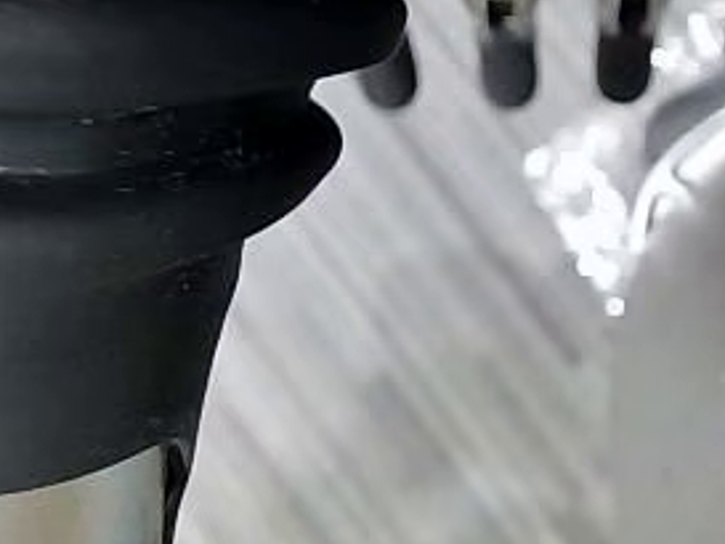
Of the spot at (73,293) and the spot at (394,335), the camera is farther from the spot at (394,335).
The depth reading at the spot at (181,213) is 0.065 meters.
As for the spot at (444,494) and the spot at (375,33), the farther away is the spot at (444,494).
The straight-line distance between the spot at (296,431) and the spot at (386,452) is 0.077 meters.
